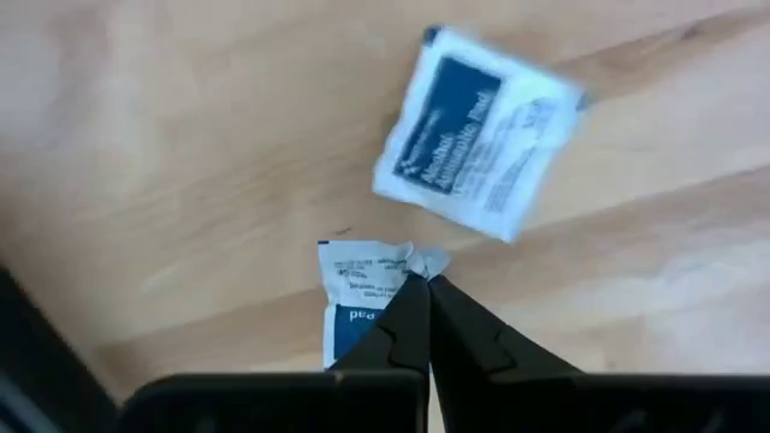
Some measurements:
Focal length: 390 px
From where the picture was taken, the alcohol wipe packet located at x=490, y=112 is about 4.2 inches away.
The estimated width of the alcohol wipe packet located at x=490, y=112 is 1.8 inches.
